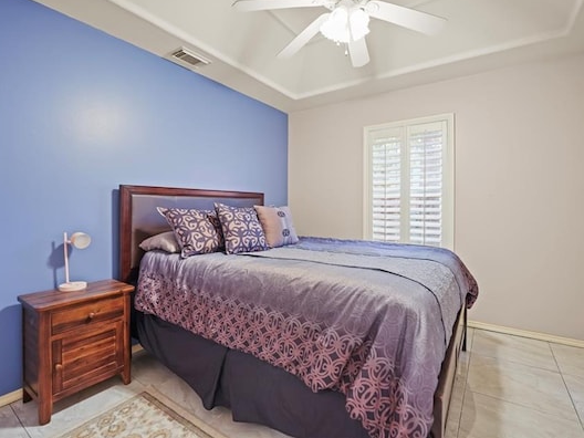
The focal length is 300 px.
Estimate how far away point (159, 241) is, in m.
2.30
